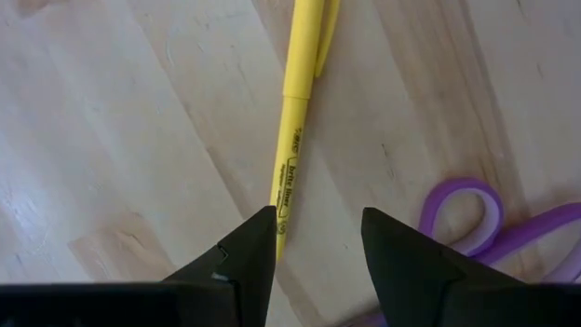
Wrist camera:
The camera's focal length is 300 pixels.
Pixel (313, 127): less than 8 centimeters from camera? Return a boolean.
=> false
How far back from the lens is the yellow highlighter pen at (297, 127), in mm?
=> 130 millimeters
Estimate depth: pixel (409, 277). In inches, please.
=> 2.8 inches
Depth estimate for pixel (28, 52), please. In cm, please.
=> 13.1 centimeters
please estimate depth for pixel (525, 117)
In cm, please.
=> 14.5 centimeters
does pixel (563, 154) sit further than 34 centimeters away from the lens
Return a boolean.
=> false
